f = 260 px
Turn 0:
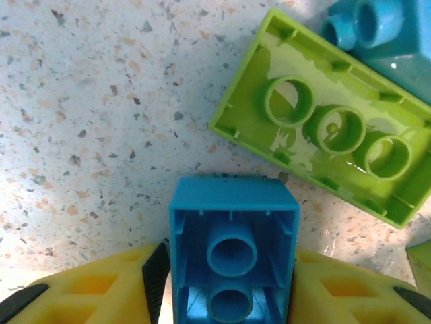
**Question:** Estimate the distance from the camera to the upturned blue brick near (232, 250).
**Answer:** 7.7 centimetres or so.

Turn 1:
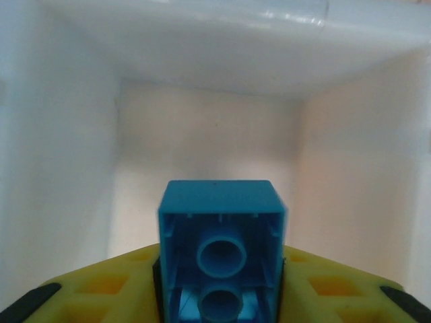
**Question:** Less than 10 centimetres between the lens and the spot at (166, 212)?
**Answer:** Yep

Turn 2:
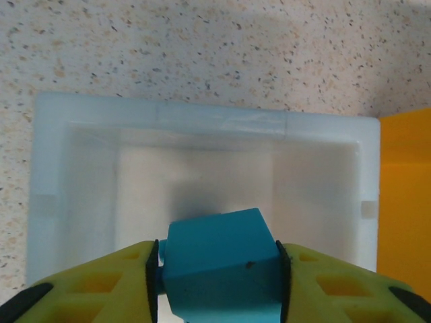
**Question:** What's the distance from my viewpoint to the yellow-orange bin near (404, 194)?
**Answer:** Somewhere near 15.4 centimetres.

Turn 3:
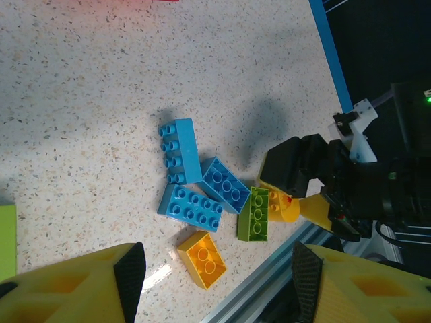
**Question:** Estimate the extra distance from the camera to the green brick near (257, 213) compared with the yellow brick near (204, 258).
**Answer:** It's 5.3 centimetres farther away.

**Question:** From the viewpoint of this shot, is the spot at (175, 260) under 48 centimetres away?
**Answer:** Yep

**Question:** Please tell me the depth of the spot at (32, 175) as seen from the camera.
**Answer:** Roughly 20.4 centimetres.

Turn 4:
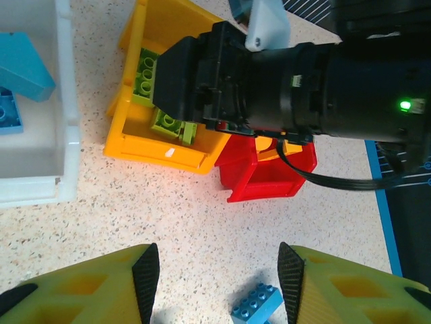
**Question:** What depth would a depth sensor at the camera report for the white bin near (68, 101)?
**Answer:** Somewhere near 19.8 centimetres.

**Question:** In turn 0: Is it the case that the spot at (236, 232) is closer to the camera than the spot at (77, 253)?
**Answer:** Yep

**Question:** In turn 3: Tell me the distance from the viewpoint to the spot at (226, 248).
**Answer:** That's 30.7 centimetres.

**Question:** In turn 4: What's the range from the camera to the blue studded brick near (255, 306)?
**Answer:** Approximately 31.7 centimetres.

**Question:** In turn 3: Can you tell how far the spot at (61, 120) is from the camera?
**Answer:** The camera is 22.0 centimetres from the spot at (61, 120).

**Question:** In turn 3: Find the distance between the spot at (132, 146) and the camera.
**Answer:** 25.4 centimetres.

